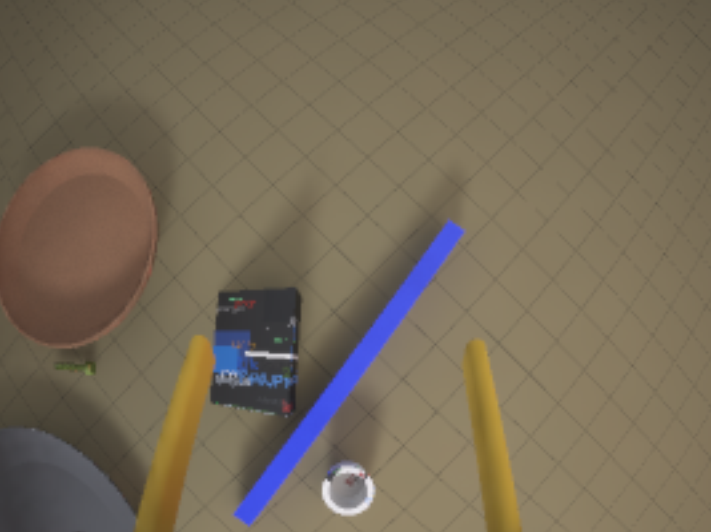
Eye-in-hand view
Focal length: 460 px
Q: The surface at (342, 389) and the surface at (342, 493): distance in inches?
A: 3 inches
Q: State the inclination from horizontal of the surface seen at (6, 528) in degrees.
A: 0°
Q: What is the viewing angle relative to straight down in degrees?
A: 13°
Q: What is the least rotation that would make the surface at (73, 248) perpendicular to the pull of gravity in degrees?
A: 0°
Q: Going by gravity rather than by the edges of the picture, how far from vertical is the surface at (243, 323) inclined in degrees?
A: 56°
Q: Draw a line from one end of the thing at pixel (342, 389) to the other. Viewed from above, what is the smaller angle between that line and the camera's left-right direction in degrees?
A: 54°
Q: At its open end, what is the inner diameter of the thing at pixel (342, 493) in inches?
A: 1 inch
